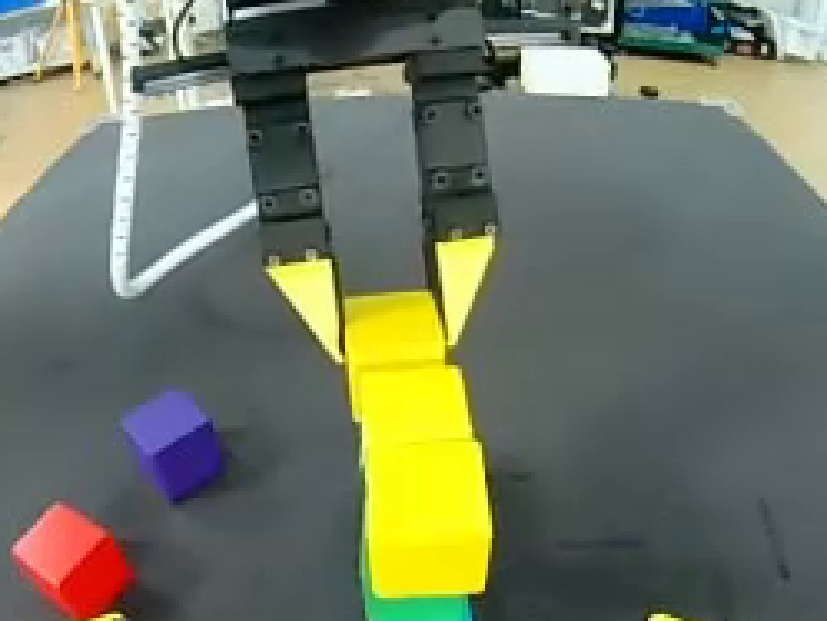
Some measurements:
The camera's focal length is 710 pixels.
- Reading the picture upward from its lower edge, which comes last, the red cube located at (71, 556) or the purple cube located at (167, 430)?
= the purple cube
- Which horizontal direction in the image must a gripper holding the red cube located at (71, 556) go to deliver it to the centred yellow cube located at (426, 513), right or left?
= right
- Which direction, left or right, would the centred yellow cube located at (426, 513) need to go to end up on the other side of the red cube located at (71, 556) as seen by the camera?
= left
- With one ping from a sonar on the camera, would it pick up the echo off the purple cube located at (167, 430) before the one off the centred yellow cube located at (426, 513)?
= no
- Would the purple cube located at (167, 430) need a longer hook than the centred yellow cube located at (426, 513) to pull it in to the camera?
= yes
